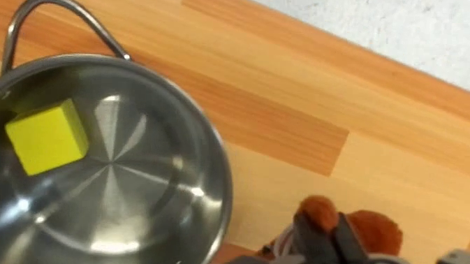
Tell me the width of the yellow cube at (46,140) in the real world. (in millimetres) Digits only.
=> 37
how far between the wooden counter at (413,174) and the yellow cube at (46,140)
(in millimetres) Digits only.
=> 215
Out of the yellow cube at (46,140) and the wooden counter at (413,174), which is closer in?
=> yellow cube
